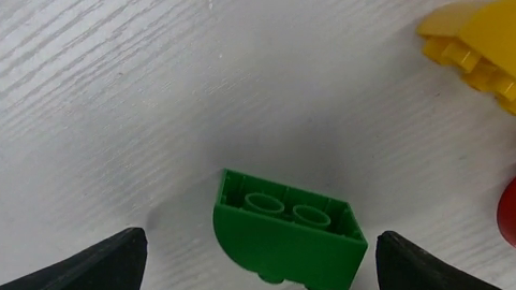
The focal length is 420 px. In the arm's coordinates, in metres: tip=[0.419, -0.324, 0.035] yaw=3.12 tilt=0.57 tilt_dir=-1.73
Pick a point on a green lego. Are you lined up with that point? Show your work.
Green lego: at (281, 232)
Where the gripper would land: (258, 239)
Gap right in the picture ≈ 0.006 m
Gap up in the picture ≈ 0.014 m
Picture right, in the arm's axes = (cos(yaw), sin(yaw)) = (cos(3.12), sin(3.12)) = (-1.000, 0.022)
Picture up, in the arm's axes = (-sin(yaw), cos(yaw)) = (-0.022, -1.000)
Move = gap right × picture right + gap up × picture up = 0.006 × (-1.000, 0.022) + 0.014 × (-0.022, -1.000) = (-0.006, -0.014) m
Target = tip + move = (0.419, -0.324) + (-0.006, -0.014) = (0.413, -0.338) m
Length of the move = √((-0.006)² + (-0.014)²) = 0.015 m
Lined up (within 0.02 m)? 0.015 < 0.02, so yes
